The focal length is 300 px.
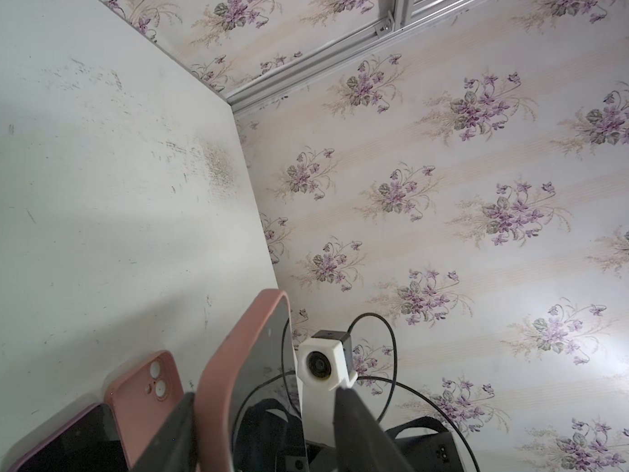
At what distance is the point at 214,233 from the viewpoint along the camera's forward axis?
0.45m

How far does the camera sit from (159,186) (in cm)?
35.0

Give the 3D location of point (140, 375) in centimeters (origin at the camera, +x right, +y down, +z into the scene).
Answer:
(-15.6, 11.7, 25.5)

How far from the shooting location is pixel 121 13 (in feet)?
1.27

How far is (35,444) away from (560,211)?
0.83 m

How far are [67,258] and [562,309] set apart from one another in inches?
32.48

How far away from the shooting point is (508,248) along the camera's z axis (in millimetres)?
686

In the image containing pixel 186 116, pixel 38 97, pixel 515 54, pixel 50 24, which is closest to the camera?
pixel 38 97

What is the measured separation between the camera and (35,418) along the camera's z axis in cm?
17.1

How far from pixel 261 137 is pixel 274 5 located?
0.28 metres

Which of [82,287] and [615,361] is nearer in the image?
[82,287]

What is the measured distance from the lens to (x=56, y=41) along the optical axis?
25.3cm

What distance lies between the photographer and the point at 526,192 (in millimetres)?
675

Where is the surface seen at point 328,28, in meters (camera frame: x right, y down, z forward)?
(0.024, -0.395, 0.626)

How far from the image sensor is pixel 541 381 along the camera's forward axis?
68.9 centimetres

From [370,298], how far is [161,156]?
0.54 m

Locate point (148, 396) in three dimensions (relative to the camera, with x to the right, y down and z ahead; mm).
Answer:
(-150, 135, 258)

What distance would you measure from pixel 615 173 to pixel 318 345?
2.329 feet

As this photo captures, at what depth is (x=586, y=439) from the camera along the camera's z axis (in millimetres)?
678

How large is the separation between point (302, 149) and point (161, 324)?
0.53m

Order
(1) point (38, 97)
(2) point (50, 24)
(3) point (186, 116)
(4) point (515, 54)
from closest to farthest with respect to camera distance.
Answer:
1. (1) point (38, 97)
2. (2) point (50, 24)
3. (3) point (186, 116)
4. (4) point (515, 54)

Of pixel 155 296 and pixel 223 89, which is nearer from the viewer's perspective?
pixel 155 296
